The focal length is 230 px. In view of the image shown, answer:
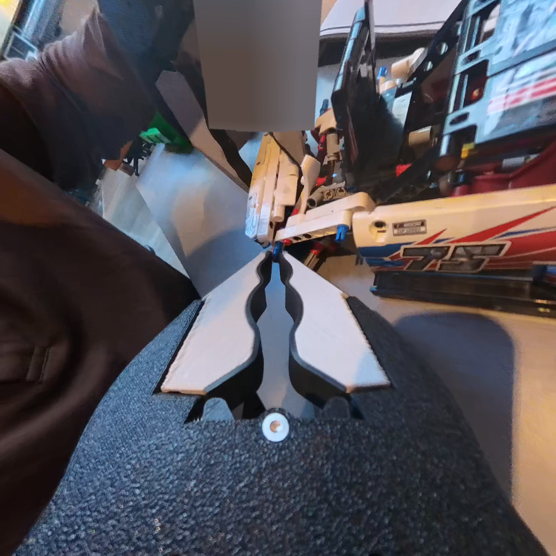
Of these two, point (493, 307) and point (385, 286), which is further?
point (385, 286)

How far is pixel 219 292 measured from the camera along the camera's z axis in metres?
0.100

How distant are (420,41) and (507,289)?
203 millimetres

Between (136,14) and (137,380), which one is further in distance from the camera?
(136,14)

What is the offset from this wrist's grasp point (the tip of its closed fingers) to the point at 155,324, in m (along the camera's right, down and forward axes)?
(-0.126, 0.062, 0.087)

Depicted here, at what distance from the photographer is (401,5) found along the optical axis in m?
0.183

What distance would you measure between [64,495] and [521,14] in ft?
0.530

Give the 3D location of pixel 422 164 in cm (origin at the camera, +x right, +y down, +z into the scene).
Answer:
(5.2, -4.1, 8.4)

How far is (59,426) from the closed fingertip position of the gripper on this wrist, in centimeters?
19.1

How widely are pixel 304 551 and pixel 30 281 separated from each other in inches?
9.96

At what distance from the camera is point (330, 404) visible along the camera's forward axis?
0.059 m

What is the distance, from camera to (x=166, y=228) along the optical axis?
1.327ft

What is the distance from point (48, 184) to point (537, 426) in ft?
1.272

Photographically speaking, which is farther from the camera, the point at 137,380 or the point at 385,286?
the point at 385,286

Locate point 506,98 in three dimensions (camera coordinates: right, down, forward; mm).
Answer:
(62, -49, 63)

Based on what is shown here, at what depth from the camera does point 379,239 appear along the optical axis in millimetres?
106

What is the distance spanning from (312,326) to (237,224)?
0.205m

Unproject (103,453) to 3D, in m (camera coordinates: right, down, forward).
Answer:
(-0.038, 0.038, 0.051)

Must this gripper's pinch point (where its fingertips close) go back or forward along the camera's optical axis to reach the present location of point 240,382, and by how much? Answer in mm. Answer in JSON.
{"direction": "back", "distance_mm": 85}

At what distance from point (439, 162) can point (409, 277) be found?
62 millimetres

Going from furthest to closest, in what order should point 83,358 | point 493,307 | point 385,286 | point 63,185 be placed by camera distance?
point 63,185 → point 83,358 → point 385,286 → point 493,307

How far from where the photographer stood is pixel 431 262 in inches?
4.13

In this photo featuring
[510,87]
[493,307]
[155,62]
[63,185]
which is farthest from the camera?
[63,185]

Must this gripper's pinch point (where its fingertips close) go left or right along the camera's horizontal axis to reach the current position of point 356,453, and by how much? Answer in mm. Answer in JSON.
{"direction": "right", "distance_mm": 16}

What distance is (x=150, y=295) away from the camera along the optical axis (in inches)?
9.89

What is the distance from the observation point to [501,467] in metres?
0.090

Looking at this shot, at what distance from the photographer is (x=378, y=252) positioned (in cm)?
11.2
